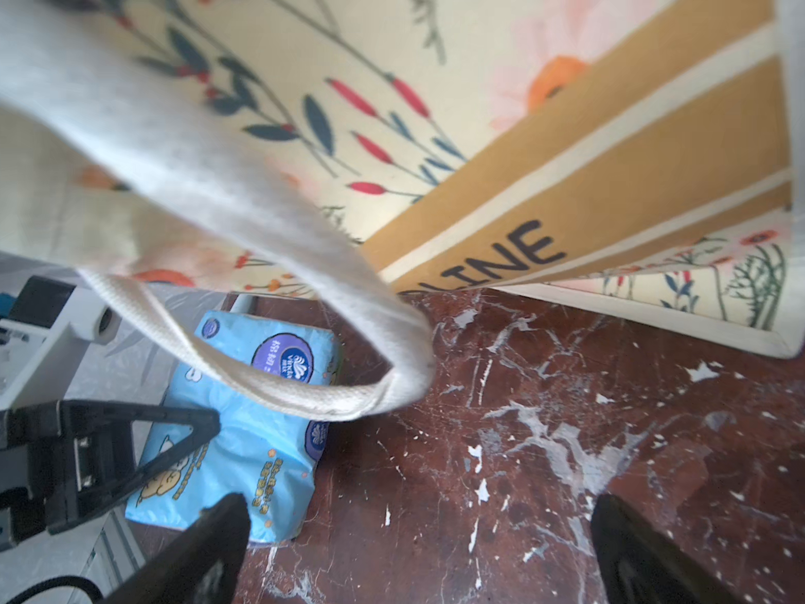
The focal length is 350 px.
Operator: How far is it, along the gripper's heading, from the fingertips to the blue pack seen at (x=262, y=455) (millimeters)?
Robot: ~105 millimetres
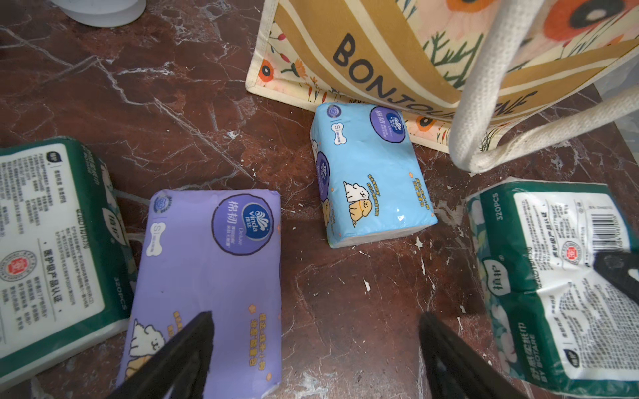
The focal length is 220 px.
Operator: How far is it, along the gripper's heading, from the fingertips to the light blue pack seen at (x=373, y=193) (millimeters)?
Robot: ~123 millimetres
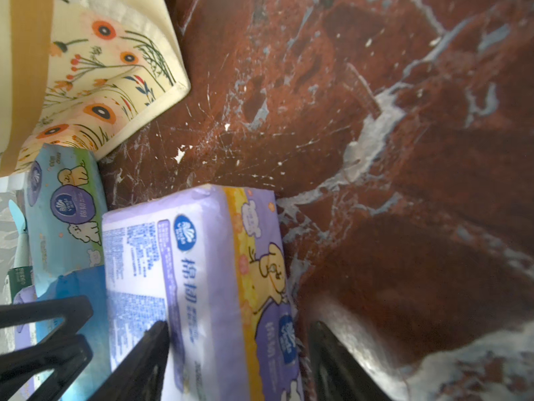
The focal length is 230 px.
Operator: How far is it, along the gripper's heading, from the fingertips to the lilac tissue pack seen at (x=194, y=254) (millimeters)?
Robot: ~6 millimetres
